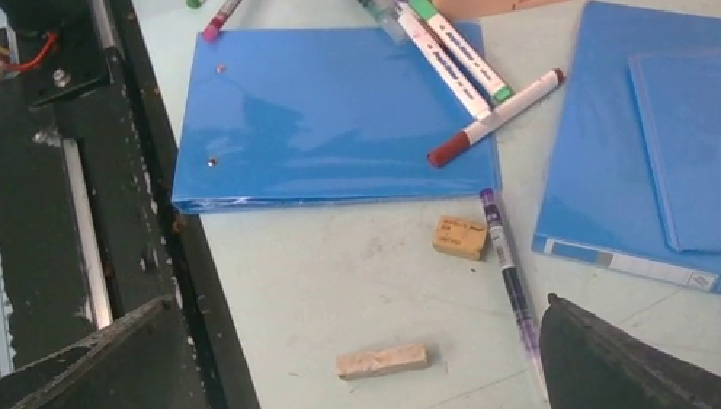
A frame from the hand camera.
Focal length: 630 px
Does the spot at 125,363 lie beyond 6.4cm of the camera?
=> yes
So how far away from us is the spot at 380,109 in this picture? Use a full sentence.
=> Looking through the camera, the spot at 380,109 is about 47.4cm away.
How far does the spot at 183,256 lie from the point of view of this shot? Use a full sentence.
=> The spot at 183,256 sits 44.4cm from the camera.
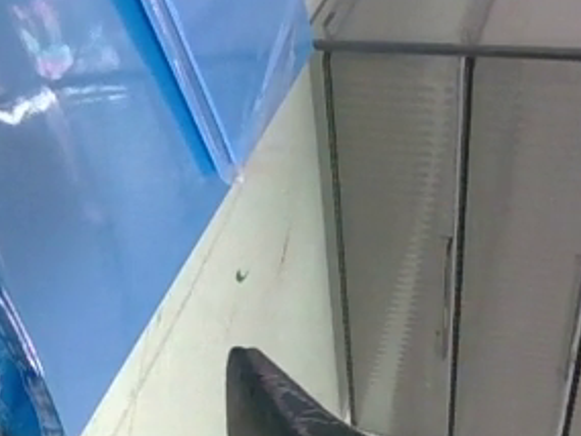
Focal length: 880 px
Does the spot at 90,194 lie beyond 30cm of the camera?
=> no
So how far away from us is the spot at 545,15 in this picture? Use a full sentence.
=> Looking through the camera, the spot at 545,15 is about 33.1cm away.
How far does the spot at 178,137 lie from the point of view of this shot? Use a full sentence.
=> The spot at 178,137 sits 19.8cm from the camera.
